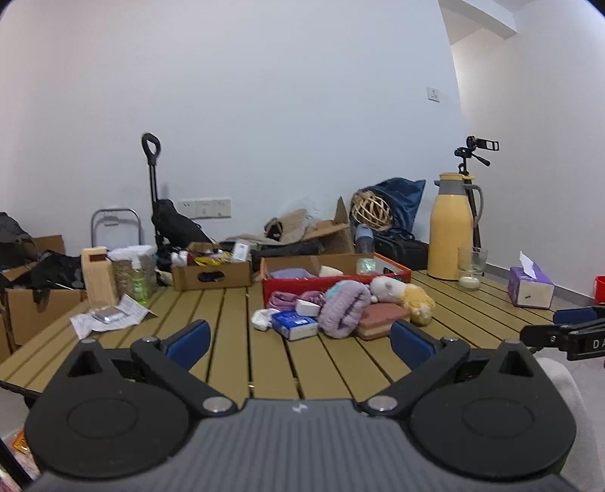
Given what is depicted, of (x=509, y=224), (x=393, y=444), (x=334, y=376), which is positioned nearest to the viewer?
(x=393, y=444)

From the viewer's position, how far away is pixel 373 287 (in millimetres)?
517

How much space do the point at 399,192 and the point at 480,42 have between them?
2.49 metres

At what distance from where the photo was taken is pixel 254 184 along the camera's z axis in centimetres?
128.0

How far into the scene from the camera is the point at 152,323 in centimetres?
49.9

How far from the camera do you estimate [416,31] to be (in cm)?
126.8

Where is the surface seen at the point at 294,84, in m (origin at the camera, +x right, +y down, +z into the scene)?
(-0.034, -0.837, 1.225)

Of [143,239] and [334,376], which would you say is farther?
[143,239]

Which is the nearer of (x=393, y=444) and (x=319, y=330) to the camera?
(x=393, y=444)

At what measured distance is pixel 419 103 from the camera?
1.36 m

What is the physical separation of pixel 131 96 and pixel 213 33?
0.53 m

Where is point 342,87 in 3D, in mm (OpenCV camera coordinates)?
(210, -853, 1268)

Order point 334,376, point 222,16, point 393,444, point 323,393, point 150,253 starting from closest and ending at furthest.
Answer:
1. point 393,444
2. point 323,393
3. point 334,376
4. point 150,253
5. point 222,16

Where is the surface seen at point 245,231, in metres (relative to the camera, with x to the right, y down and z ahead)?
(-0.264, -0.102, 1.309)

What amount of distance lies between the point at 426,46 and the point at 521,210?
156.4 centimetres

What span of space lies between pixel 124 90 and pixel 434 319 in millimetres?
1607

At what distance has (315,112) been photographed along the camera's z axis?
1272 mm

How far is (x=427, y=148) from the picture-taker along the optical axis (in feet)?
4.62

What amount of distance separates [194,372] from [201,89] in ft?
4.24

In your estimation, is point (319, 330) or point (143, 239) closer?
point (319, 330)

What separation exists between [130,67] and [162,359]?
5.314 feet

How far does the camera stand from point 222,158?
4.040 feet

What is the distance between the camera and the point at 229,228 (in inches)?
50.94
